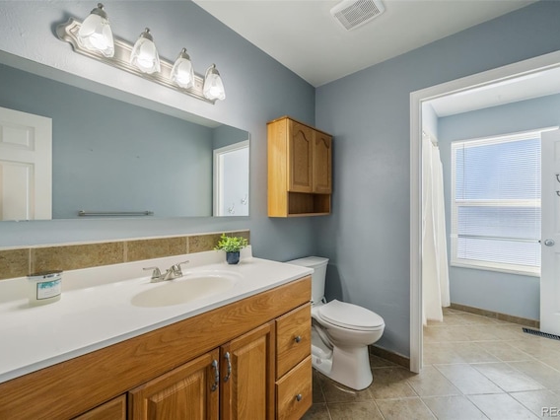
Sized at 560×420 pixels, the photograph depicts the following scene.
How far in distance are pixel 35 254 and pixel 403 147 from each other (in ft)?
7.29

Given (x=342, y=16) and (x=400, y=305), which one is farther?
(x=400, y=305)

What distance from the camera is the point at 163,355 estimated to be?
2.57 feet

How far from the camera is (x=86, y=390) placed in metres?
0.64

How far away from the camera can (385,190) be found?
1.98 meters

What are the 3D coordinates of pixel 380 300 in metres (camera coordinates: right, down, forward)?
(0.85, 0.76, 2.02)

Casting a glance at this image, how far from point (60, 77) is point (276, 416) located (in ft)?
5.81

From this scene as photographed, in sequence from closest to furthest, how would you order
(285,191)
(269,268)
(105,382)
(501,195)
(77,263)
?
1. (105,382)
2. (77,263)
3. (269,268)
4. (285,191)
5. (501,195)

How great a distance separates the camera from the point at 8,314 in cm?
82

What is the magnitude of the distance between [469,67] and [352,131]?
0.89m

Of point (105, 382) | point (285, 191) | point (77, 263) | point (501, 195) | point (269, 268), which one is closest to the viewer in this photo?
point (105, 382)

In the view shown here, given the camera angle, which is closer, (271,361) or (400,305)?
(271,361)

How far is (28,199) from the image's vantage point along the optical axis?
96 centimetres

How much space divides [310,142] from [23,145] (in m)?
1.63

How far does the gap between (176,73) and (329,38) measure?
1.13 metres

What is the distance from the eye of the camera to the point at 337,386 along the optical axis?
5.55 ft

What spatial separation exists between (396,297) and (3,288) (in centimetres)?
222

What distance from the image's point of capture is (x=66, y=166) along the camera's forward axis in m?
1.04

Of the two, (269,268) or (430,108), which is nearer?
(269,268)

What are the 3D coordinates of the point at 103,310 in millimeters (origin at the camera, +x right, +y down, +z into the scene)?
(-587, 334, 838)

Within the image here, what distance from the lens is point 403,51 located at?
1866mm

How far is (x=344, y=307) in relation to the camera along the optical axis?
189cm

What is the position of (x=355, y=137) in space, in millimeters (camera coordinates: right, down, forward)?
(685, -651, 2153)
